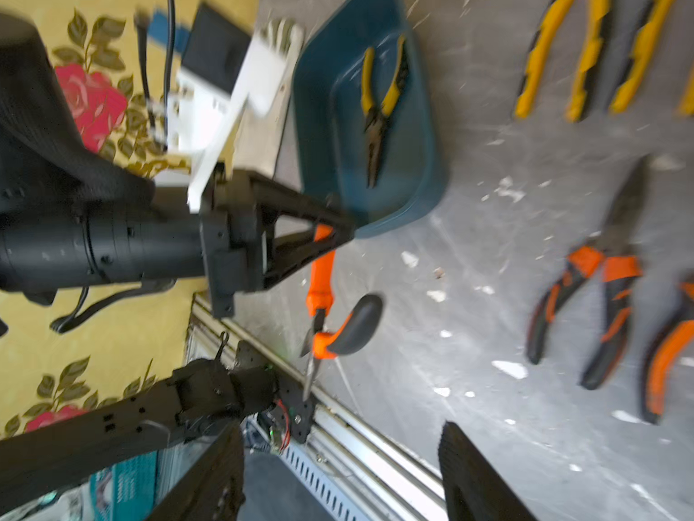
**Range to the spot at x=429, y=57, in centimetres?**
Roughly 34.7 cm.

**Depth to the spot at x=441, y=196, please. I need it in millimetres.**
325 mm, roughly.

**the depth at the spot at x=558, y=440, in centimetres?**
It's roughly 25.3 cm from the lens.

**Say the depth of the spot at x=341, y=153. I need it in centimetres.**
Maybe 41.7 cm.

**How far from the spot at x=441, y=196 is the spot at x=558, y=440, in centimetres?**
Best guess: 22.5 cm.

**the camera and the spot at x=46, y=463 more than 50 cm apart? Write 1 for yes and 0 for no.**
0

